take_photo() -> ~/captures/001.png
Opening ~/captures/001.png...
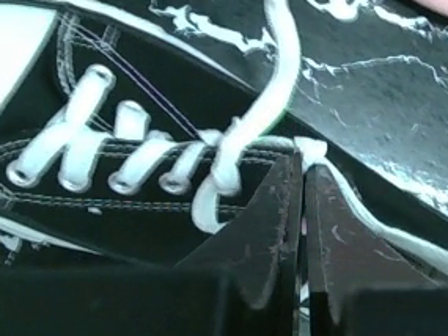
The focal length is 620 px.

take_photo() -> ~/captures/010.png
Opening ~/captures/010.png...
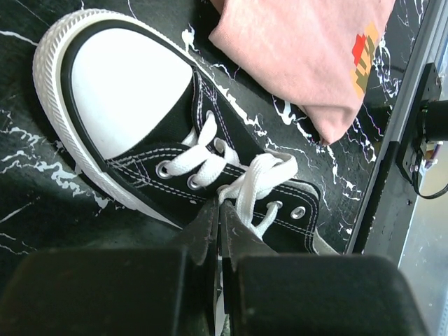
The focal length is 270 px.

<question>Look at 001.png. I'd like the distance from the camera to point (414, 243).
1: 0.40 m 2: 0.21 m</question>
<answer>2</answer>
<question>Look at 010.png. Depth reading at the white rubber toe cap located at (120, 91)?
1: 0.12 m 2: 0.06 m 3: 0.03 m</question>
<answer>1</answer>
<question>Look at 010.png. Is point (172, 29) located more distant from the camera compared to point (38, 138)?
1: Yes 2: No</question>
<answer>1</answer>
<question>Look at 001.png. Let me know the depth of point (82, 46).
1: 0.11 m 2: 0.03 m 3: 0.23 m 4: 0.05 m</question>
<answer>3</answer>
